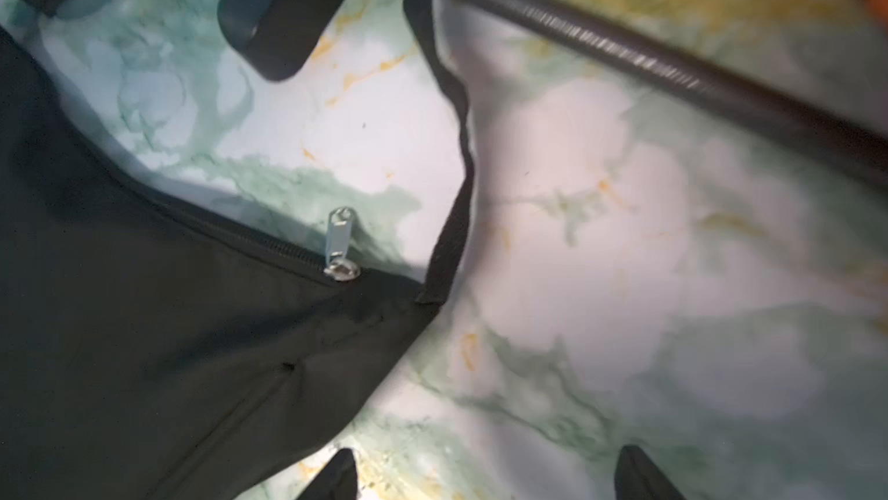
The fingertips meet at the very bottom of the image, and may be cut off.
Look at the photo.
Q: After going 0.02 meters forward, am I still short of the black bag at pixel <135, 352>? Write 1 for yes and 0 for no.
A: 1
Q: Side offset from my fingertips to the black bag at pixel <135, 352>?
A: 0.135 meters left
